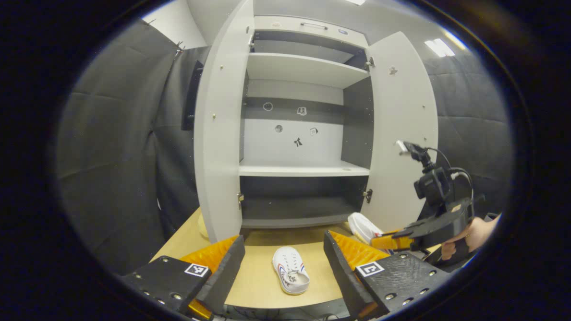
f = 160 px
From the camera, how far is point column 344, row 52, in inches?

I'd say 19.1 in.

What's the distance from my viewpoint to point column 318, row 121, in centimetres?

The depth is 66.8 cm.

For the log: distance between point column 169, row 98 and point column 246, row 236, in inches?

Around 35.5 in, point to point.

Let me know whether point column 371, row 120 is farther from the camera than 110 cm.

No.

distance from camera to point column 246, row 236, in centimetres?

The camera is 55.1 cm from point column 246, row 236.

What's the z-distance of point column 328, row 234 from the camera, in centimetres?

14.3 cm.

